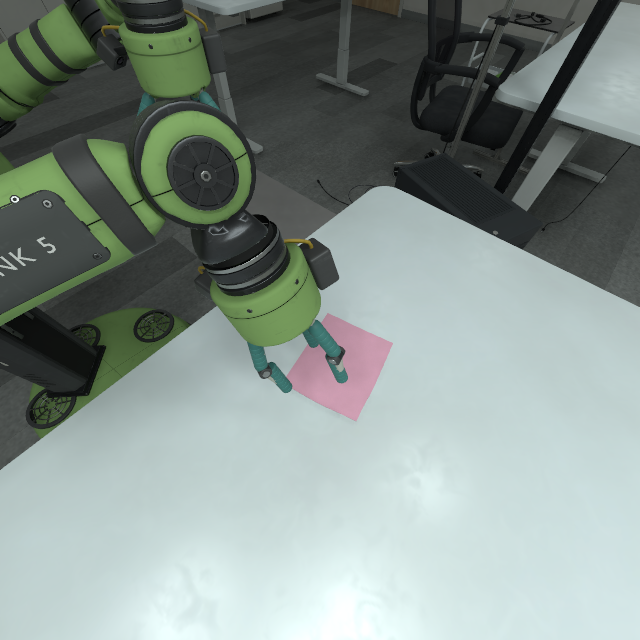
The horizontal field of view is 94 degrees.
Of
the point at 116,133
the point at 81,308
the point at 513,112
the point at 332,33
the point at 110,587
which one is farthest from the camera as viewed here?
the point at 332,33

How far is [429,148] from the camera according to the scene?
7.109 feet

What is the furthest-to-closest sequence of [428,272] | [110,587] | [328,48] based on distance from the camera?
[328,48], [428,272], [110,587]

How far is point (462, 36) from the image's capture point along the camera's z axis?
4.978 ft

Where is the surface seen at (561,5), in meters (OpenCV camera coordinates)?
(2.423, -3.155, 2.963)

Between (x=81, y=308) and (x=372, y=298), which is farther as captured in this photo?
(x=81, y=308)

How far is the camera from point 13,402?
3.754 ft

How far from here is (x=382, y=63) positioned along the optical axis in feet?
9.94

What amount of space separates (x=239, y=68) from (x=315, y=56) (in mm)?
826

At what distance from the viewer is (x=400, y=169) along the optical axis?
3.510 feet

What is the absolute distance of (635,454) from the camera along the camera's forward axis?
14.74 inches

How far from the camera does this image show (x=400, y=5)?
3.80m

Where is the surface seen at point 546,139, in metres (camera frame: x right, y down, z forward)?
(1.730, -1.379, 2.256)

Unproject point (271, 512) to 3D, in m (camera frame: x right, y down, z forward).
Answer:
(-0.055, 0.220, 0.337)

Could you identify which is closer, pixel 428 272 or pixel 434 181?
pixel 428 272

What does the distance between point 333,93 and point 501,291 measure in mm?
2911

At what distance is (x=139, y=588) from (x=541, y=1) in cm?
510.3

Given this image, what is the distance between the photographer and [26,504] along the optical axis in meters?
0.34

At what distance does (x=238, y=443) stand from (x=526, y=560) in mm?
346

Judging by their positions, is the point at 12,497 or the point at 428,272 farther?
the point at 428,272

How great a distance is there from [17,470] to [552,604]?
2.009 feet

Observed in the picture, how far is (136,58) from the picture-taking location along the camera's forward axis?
1.043 feet

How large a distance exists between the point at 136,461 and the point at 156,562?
4.35 inches
